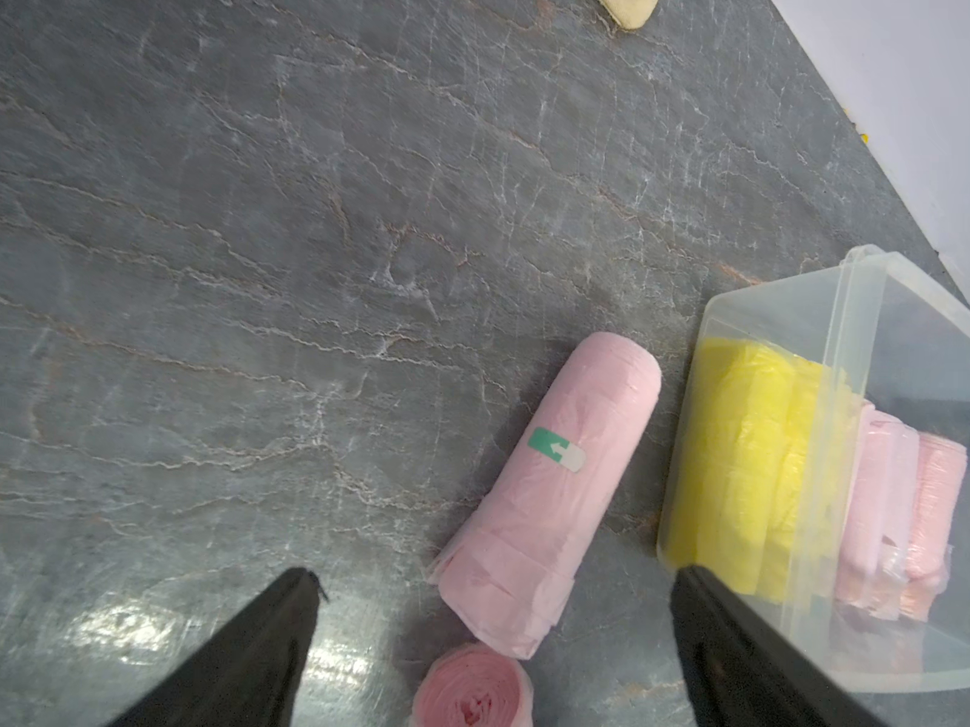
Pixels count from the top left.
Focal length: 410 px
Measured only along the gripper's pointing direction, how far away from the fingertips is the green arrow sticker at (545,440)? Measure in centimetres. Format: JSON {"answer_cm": 9.0}
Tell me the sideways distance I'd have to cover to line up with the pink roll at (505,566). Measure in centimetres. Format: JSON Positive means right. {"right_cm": 0.8}
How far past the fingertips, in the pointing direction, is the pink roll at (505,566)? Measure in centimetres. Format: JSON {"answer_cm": 5.1}
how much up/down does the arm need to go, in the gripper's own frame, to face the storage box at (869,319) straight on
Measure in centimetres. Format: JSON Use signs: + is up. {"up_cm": 1.8}
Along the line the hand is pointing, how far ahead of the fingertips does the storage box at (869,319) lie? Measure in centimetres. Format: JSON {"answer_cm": 11.4}
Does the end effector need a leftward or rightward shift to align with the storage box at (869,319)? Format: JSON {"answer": "right"}
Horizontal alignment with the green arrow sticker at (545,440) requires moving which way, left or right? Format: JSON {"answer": "right"}
